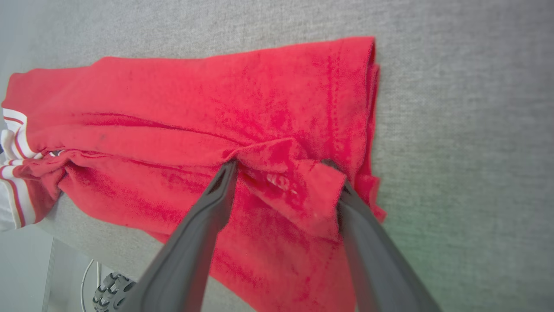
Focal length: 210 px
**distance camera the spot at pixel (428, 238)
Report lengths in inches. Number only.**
3.4

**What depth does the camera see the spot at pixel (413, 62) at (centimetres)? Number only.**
9.0

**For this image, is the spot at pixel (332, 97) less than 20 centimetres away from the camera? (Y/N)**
Y

